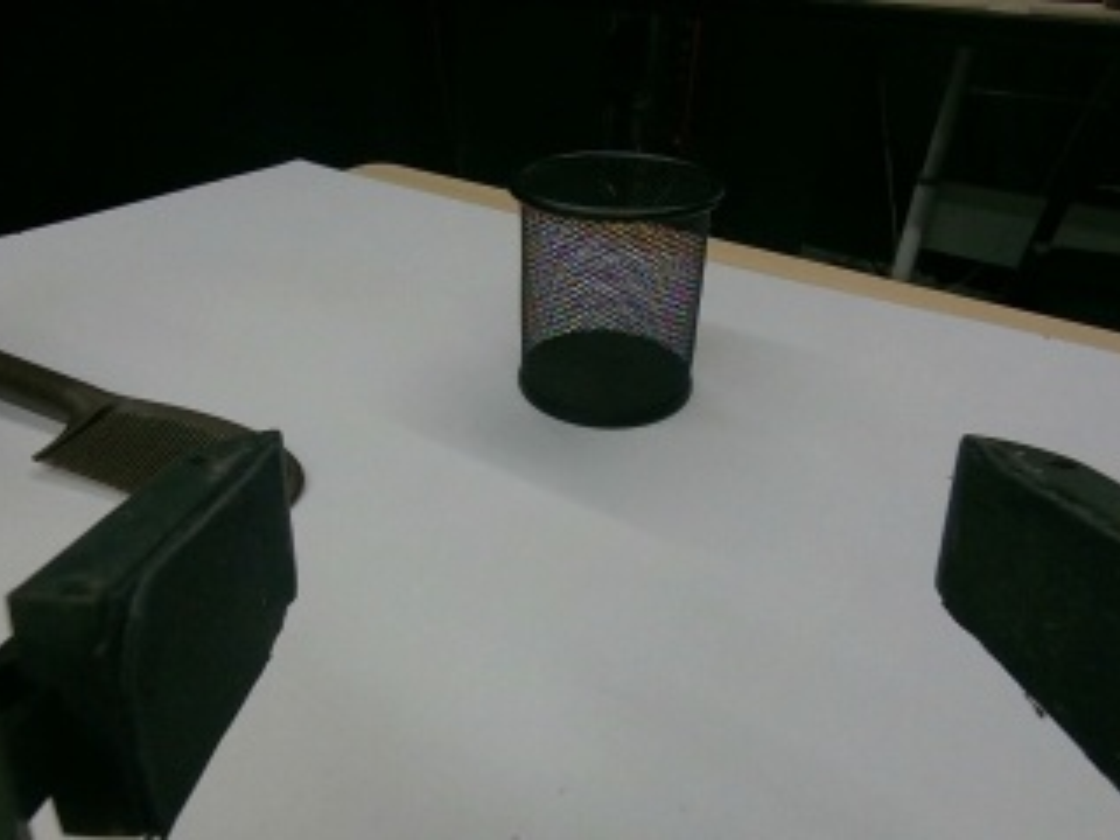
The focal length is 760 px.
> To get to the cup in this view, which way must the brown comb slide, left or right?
right
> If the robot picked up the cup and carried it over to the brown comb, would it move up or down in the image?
down
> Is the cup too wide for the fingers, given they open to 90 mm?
no
